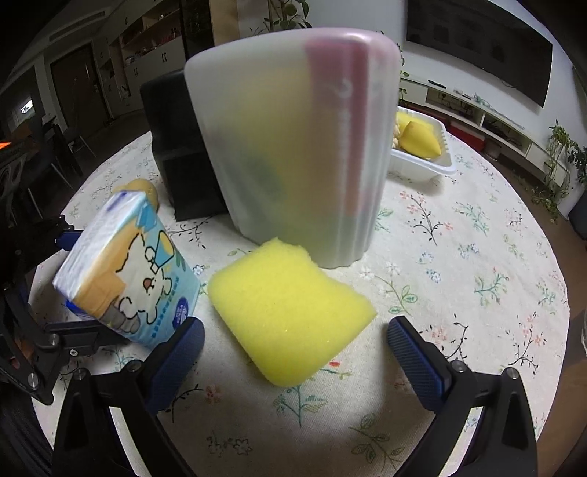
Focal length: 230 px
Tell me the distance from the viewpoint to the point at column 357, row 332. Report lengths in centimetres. 9.1 cm
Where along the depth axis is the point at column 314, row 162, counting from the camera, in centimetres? 8.9 cm
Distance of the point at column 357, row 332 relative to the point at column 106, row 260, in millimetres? 103 mm
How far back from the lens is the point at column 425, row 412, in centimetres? 8.1 cm
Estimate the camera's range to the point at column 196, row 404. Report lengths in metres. 0.089 m
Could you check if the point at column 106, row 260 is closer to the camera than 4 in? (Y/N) Y
